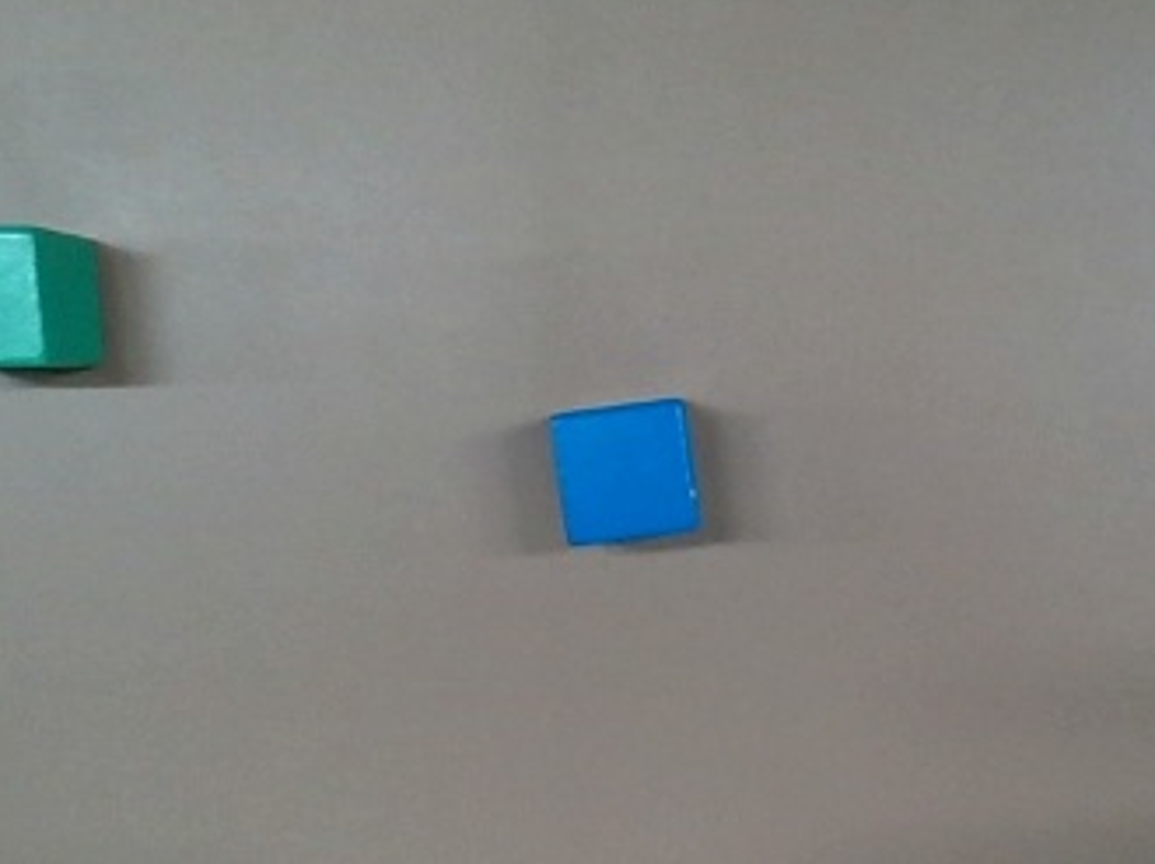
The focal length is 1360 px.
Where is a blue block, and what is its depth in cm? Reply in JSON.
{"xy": [624, 459], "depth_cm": 50.5}
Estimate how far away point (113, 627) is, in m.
0.562
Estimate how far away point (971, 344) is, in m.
0.545
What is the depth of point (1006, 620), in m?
0.566
